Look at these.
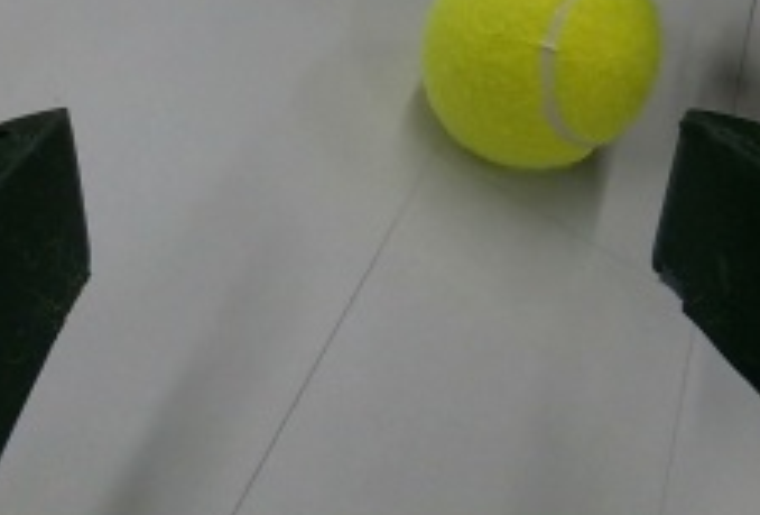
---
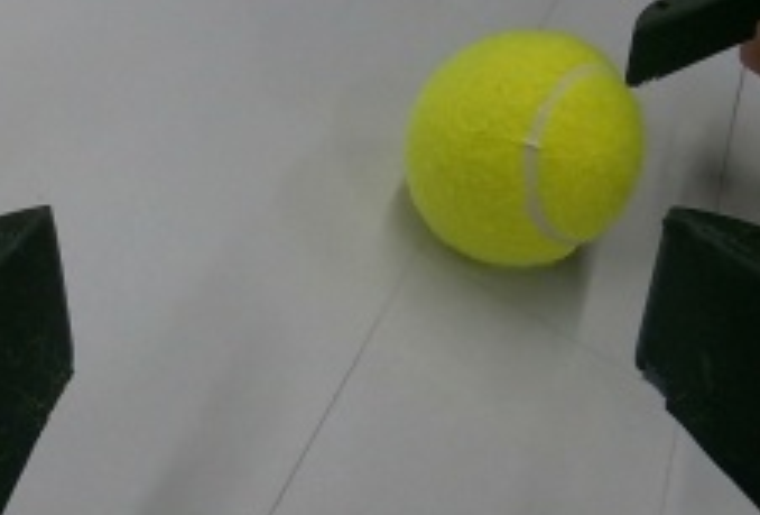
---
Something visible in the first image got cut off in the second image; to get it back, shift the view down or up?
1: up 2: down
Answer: 2
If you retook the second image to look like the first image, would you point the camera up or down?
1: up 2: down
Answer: 2
